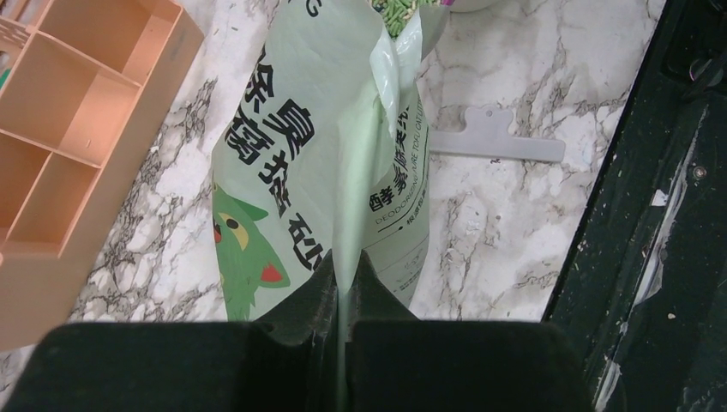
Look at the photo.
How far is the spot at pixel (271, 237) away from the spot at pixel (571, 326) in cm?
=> Approximately 28.7 cm
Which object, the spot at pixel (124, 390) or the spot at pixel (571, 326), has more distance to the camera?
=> The spot at pixel (571, 326)
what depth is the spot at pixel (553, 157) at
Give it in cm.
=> Approximately 34.4 cm
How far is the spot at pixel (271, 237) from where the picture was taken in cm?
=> Approximately 18.6 cm
